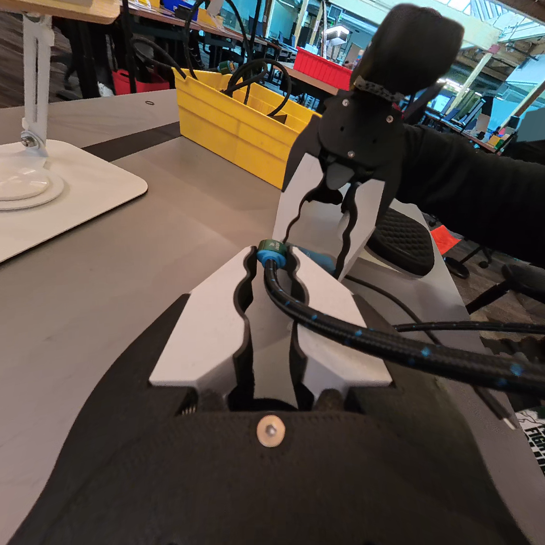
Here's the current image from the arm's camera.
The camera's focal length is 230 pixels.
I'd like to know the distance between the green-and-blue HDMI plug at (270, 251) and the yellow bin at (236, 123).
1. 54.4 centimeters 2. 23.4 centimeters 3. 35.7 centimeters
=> 3
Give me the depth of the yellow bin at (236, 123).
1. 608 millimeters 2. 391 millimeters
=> 2
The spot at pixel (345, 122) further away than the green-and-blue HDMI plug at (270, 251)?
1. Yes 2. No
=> 1
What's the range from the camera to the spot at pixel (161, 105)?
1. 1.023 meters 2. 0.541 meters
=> 2
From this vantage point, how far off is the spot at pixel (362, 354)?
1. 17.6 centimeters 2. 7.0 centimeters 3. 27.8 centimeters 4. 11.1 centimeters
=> 2
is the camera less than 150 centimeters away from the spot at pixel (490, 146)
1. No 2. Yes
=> 1
